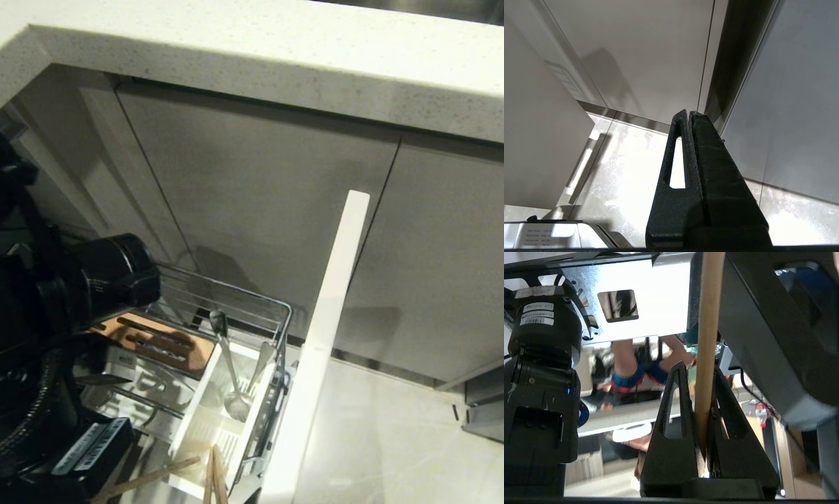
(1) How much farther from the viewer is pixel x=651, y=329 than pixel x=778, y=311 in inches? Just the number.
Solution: 5.8
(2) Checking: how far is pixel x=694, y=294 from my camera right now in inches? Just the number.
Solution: 13.0
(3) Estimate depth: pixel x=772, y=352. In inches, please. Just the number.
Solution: 8.9
